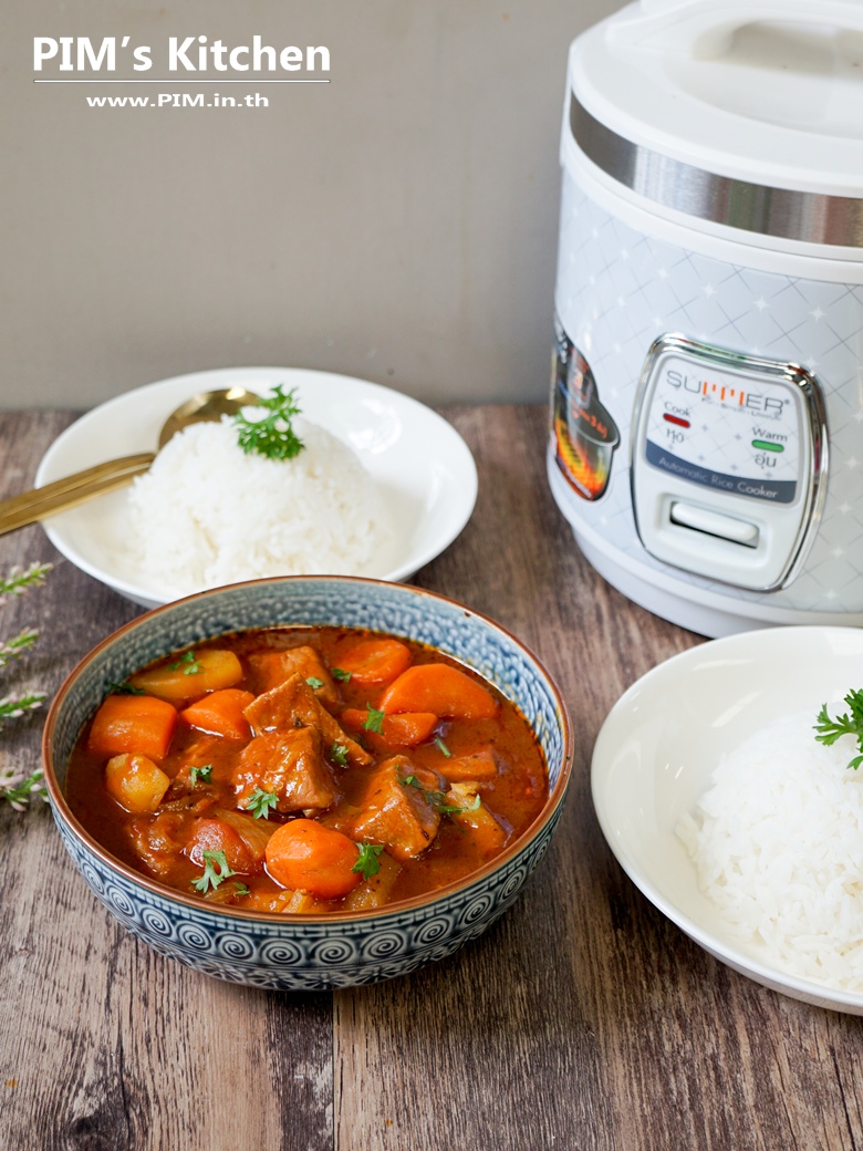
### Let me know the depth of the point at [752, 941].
583 mm

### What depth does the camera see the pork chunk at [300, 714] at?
612 mm

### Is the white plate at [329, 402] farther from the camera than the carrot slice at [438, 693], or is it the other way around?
the white plate

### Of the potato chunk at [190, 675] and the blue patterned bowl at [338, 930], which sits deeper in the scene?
the potato chunk

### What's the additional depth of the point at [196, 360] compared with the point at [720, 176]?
277 mm

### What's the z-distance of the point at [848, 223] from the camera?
599 mm

